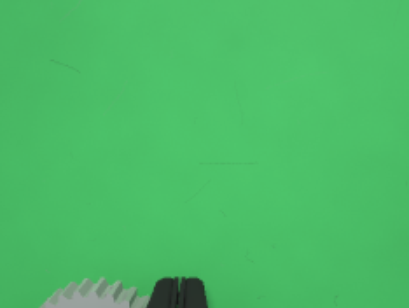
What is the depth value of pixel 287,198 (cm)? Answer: The depth is 14.2 centimeters.
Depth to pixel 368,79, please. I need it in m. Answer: 0.130 meters, roughly.
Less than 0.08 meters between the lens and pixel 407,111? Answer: nope
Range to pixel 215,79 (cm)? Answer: Approximately 13.7 centimeters.
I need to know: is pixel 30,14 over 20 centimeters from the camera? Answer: nope
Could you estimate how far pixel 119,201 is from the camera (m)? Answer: About 0.151 meters.
